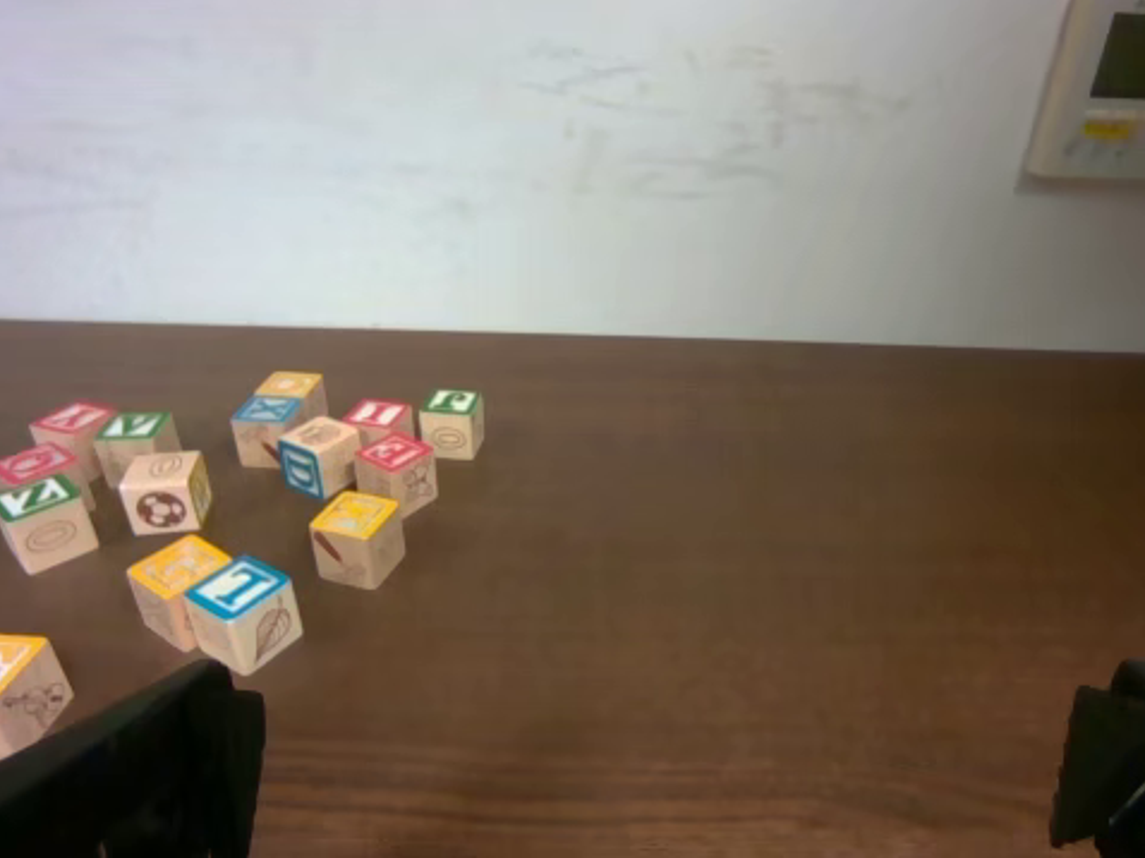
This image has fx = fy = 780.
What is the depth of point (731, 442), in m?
0.490
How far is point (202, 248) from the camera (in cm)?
58.2
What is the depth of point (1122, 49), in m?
0.524
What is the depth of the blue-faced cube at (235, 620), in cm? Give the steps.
True size ≈ 4.3 cm
Opposite edges: (200, 644), (292, 583)
Apparent size = √((292 − 200)² + (644 − 583)²) = 110 px
Distance from the camera = focal length × true size ÷ apparent size = 780 × 4.3 ÷ 110 = 30.5 cm
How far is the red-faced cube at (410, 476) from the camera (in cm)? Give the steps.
True size ≈ 4.4 cm
Opposite edges: (362, 449), (436, 492)
Apparent size = √((436 − 362)² + (492 − 449)²) = 86 px
Distance from the camera = focal length × true size ÷ apparent size = 780 × 4.4 ÷ 86 = 39.9 cm
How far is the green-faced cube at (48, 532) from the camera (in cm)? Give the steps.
True size ≈ 3.9 cm
Opposite edges: (29, 485), (61, 562)
Apparent size = √((61 − 29)² + (562 − 485)²) = 83 px
Distance from the camera = focal length × true size ÷ apparent size = 780 × 3.9 ÷ 83 = 36.7 cm
